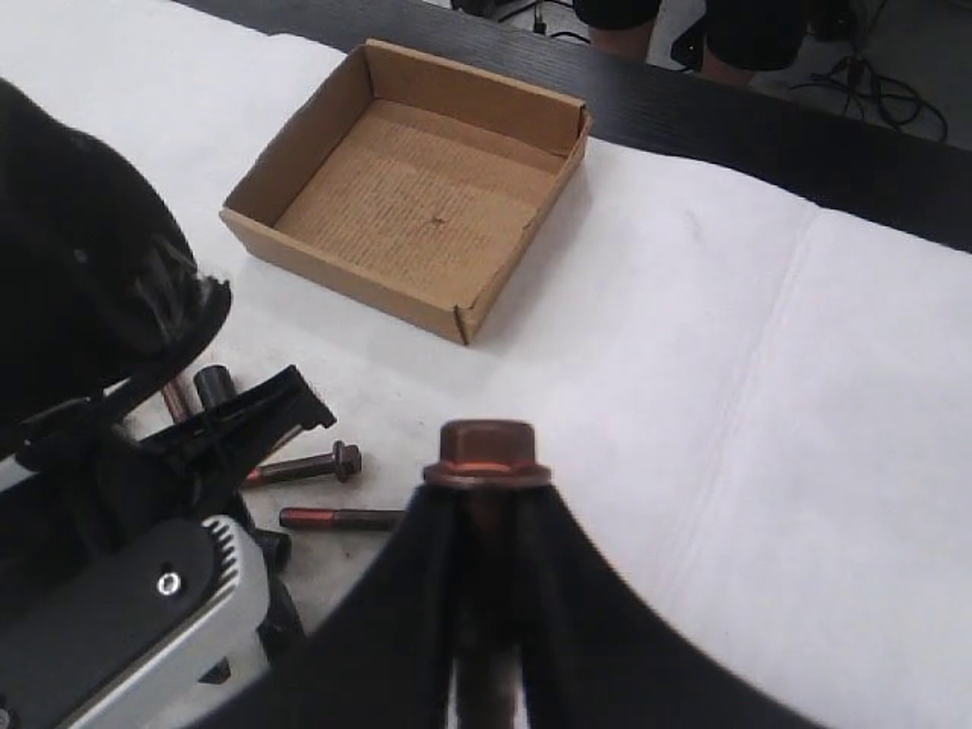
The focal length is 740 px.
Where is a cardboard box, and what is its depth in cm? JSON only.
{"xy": [403, 302], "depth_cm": 38.9}
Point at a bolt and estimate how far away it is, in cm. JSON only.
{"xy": [488, 451], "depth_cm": 11.3}
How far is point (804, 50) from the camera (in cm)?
146.3
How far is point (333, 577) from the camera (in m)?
0.347
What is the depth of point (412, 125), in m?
0.483
